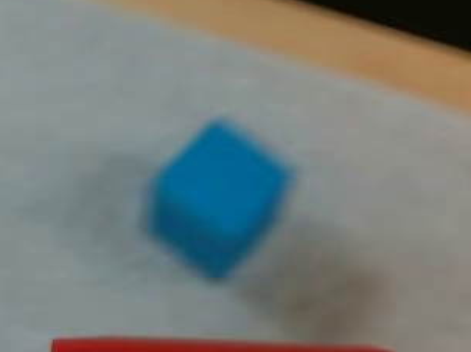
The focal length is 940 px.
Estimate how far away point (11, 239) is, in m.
0.385
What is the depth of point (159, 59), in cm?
42.4
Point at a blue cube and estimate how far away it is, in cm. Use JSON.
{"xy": [221, 191], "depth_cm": 35.4}
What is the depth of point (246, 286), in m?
0.382
